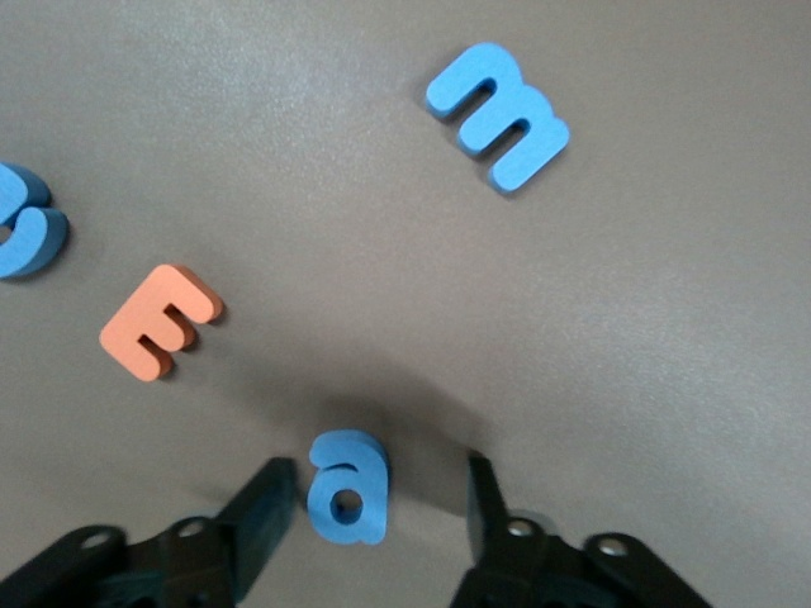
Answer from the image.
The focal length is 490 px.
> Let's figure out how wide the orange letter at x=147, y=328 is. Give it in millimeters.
21 mm
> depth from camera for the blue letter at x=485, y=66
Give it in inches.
5.1 in
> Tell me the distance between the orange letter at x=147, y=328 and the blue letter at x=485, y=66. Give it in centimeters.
11.8 cm
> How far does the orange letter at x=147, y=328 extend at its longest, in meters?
0.033 m
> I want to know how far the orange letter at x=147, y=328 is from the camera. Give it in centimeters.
13.8 cm
